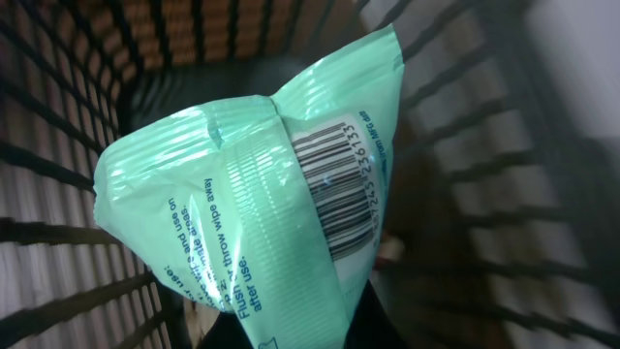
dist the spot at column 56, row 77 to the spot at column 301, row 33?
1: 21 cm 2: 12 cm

1

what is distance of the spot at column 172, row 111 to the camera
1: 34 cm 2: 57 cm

1

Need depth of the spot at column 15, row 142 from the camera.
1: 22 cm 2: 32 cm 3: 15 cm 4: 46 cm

3

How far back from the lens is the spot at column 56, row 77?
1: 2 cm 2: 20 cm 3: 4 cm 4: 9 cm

2

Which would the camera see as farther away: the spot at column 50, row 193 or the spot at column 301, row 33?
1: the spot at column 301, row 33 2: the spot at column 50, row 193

1

